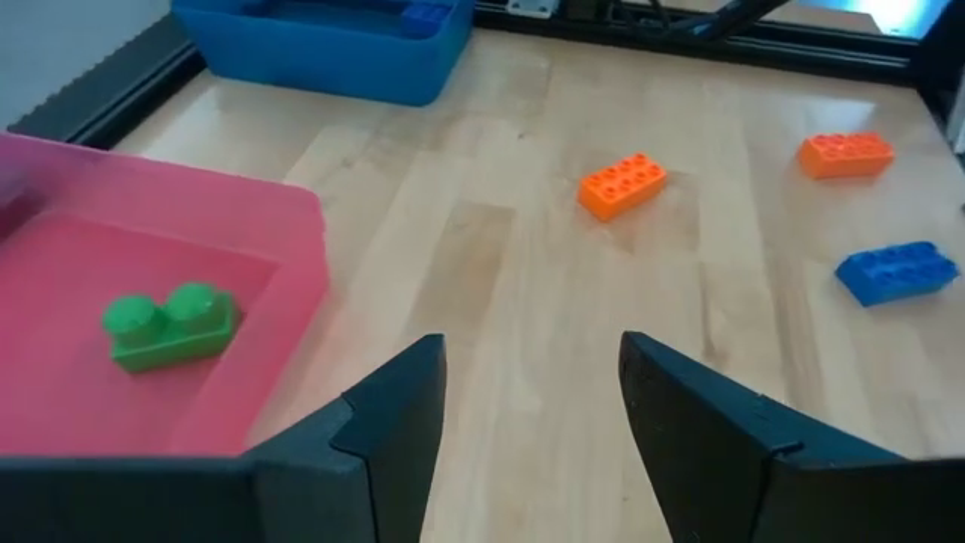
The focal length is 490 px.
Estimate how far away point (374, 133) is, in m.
0.439
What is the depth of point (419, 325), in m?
0.316
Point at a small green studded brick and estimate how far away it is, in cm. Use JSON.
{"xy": [178, 332], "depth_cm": 28.2}
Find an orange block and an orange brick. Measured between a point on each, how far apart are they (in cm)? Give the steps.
Orange block: at (836, 156), depth ≈ 40.4 cm
Orange brick: at (624, 183), depth ≈ 37.5 cm
Offset across the image ≈ 18.8 cm
Depth offset = 40.4 - 37.5 = 2.9 cm
Distance = sqrt(offset across the image^2 + depth offset^2) = sqrt(18.8^2 + 2.9^2) = 19.0 cm
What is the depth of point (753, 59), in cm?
52.4
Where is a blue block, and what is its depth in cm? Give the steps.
Pixel: (890, 273)
Opposite edges: (891, 247), (902, 297)
Span in pixels = sqrt((902 - 891)^2 + (297 - 247)^2) = 51 px
Physical span ≈ 3.5 cm
Distance from the camera = focal length * physical span / span in pixels = 490 * 3.5 / 51 = 33.6 cm
